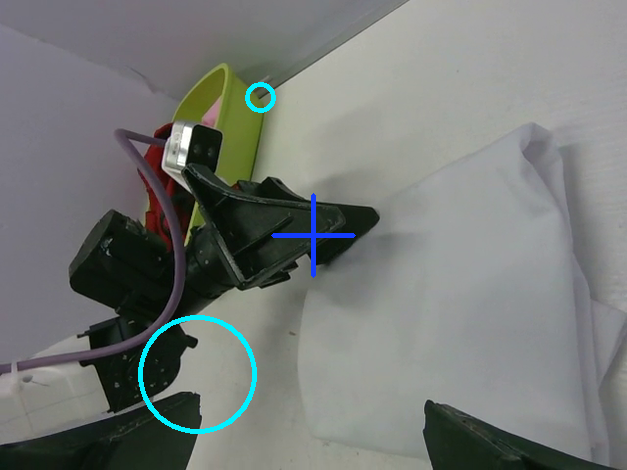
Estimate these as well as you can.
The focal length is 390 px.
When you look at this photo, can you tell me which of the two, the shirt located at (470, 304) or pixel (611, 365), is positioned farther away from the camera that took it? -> the shirt located at (470, 304)
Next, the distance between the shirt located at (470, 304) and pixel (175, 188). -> 0.413 m
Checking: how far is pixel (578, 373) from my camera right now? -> 0.189 m
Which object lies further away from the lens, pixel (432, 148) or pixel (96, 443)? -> pixel (432, 148)
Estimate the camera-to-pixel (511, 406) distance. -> 0.210 m
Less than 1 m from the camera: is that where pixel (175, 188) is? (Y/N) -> Y
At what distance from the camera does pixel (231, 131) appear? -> 0.486 m
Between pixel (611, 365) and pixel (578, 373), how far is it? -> 0.014 m
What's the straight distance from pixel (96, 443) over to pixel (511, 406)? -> 0.210 m
